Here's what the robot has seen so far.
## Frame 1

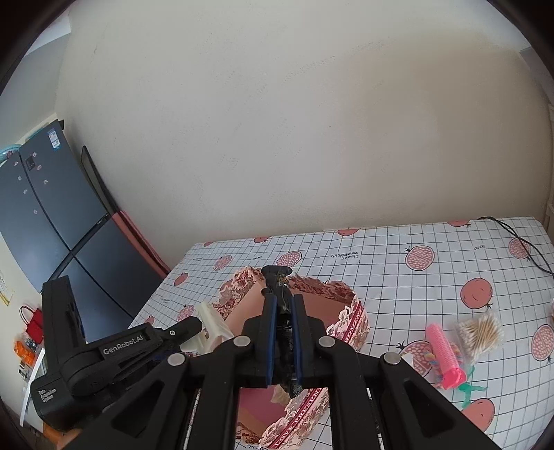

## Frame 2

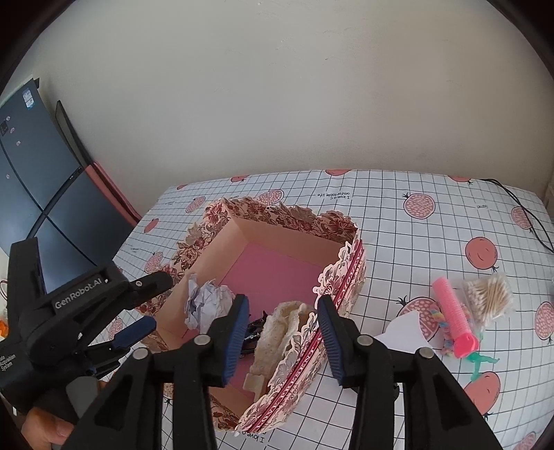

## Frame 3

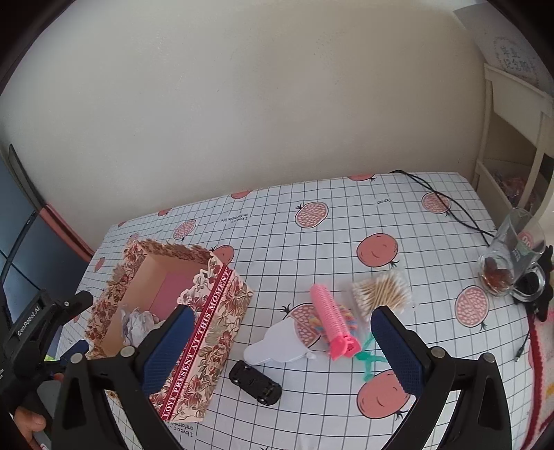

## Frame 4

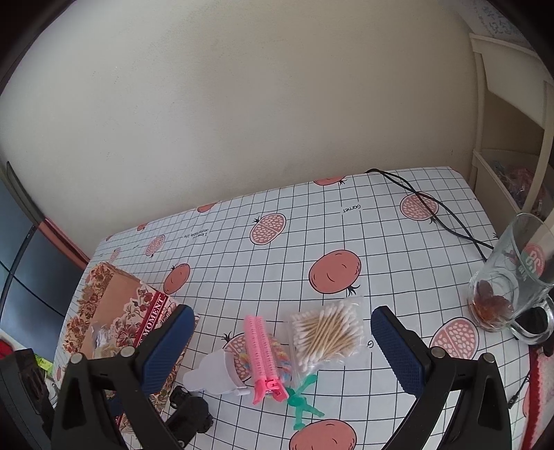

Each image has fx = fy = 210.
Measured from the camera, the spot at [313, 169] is forty-five centimetres away.
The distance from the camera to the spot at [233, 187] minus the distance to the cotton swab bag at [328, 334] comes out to thirty-two centimetres.
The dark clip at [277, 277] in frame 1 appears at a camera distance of thirteen centimetres.
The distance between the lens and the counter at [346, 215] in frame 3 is thirty-eight centimetres.
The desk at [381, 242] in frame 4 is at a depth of twenty-seven centimetres.
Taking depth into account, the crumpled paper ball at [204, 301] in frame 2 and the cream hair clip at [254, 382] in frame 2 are thirteen centimetres apart.
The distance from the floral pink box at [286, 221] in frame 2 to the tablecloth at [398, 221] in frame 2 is twenty centimetres.
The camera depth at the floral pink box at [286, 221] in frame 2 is twenty-eight centimetres.
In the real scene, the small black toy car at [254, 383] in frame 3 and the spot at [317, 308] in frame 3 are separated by thirteen centimetres, point to point.
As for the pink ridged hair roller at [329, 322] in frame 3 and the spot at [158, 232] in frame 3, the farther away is the spot at [158, 232] in frame 3.
